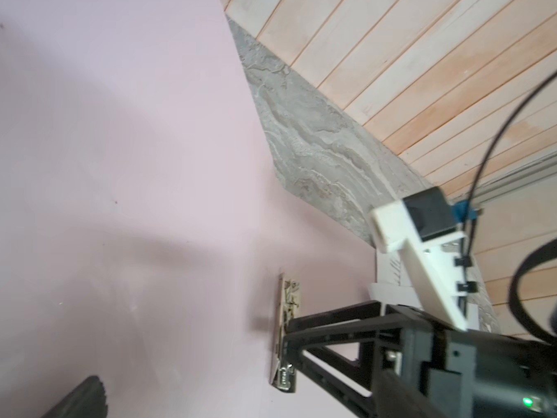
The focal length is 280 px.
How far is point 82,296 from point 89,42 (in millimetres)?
216

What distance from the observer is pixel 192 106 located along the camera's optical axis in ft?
0.974

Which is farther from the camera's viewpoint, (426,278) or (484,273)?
(484,273)

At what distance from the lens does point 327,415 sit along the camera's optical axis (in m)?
0.248

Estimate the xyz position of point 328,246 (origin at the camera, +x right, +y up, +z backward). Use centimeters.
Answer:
(5.9, -4.5, -35.4)

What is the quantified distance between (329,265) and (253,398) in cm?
17.0

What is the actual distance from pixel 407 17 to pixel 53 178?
0.548 m

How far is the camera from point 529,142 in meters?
0.722

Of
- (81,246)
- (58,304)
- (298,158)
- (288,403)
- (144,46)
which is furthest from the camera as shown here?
(298,158)

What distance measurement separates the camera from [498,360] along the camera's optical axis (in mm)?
179

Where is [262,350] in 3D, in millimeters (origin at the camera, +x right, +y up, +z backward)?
(-14, -114, -230)

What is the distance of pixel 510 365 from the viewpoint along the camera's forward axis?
0.178 m

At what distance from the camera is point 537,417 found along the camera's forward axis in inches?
6.63

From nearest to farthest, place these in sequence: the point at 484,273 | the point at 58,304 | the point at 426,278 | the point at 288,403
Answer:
the point at 58,304, the point at 426,278, the point at 288,403, the point at 484,273

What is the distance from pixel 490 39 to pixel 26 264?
698 millimetres

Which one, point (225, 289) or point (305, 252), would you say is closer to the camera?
point (225, 289)

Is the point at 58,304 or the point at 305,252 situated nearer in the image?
the point at 58,304

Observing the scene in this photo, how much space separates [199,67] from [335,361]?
1.068 ft

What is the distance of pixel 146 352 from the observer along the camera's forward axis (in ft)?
0.559

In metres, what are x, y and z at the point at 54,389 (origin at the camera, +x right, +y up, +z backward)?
(-0.125, -0.094, -0.131)

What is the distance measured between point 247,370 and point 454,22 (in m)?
0.582

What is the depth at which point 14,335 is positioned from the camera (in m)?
0.129

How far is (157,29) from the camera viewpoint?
0.310 metres
